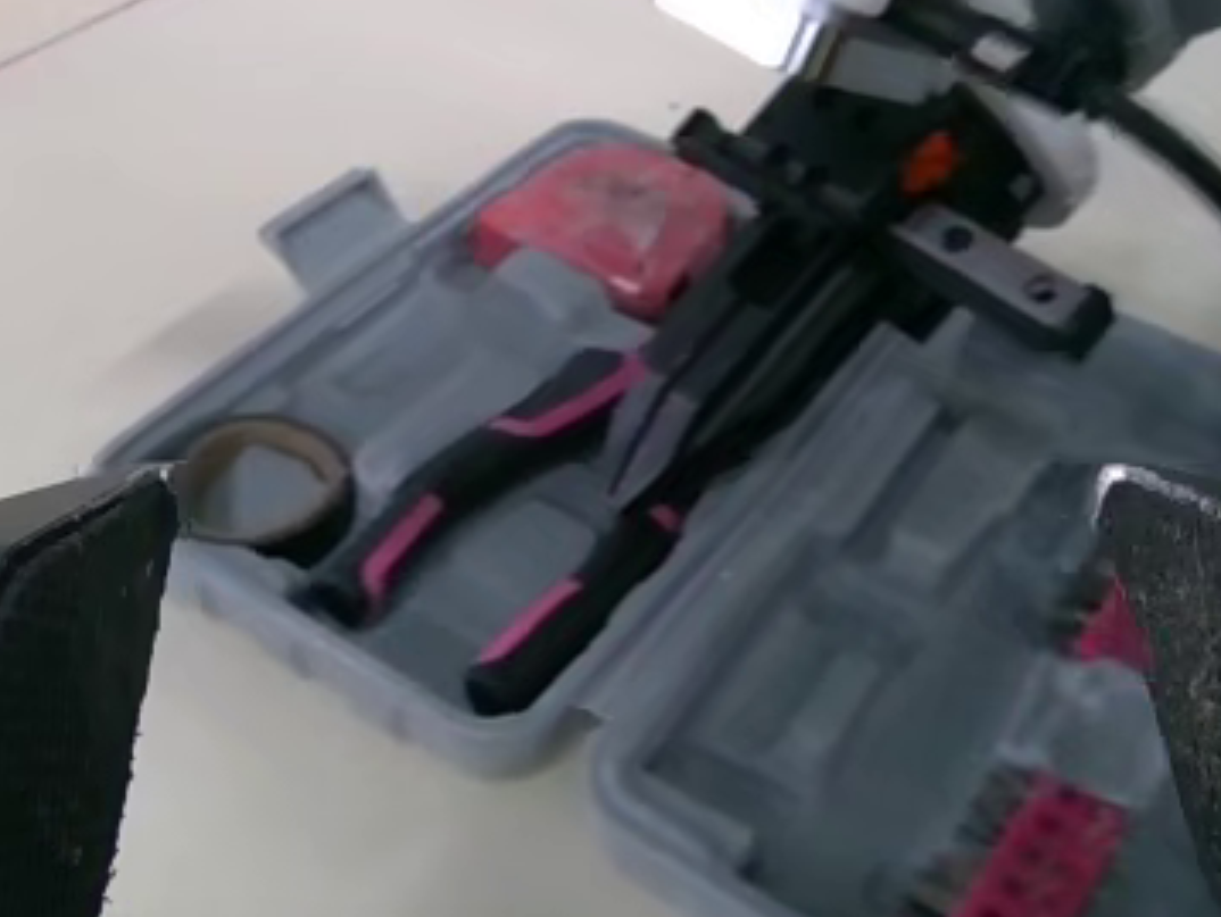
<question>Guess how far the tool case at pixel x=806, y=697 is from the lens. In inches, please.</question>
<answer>10.6 in</answer>
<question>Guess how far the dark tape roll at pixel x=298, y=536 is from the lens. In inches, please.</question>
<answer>11.6 in</answer>
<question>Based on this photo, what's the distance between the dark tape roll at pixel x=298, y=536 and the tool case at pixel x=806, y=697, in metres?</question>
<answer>0.113 m</answer>
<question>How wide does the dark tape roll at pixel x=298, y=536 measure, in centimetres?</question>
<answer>4.2 cm</answer>
